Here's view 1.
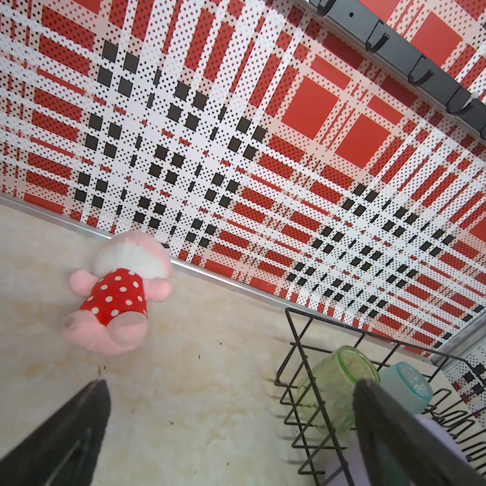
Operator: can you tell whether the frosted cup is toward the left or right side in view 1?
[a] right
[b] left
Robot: a
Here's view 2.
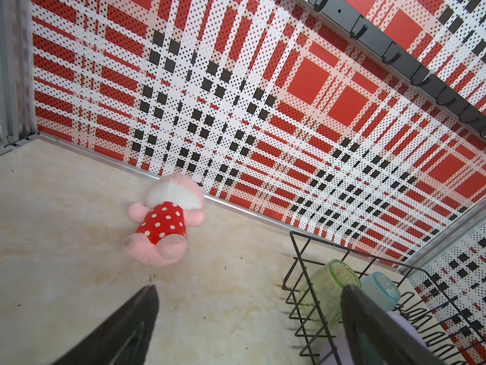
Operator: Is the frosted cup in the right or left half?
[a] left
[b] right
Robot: b
